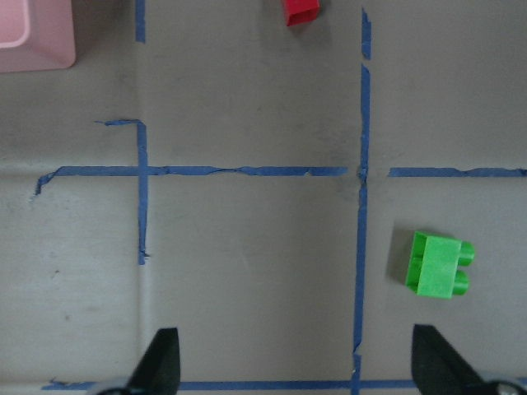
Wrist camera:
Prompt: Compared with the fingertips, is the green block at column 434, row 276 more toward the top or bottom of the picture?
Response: top

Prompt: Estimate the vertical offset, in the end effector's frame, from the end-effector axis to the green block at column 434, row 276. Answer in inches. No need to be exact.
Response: 2 inches down

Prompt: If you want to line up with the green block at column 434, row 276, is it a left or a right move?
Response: right

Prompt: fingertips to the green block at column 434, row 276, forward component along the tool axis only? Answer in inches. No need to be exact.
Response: 9 inches

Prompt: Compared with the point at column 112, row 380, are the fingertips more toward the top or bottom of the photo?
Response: top

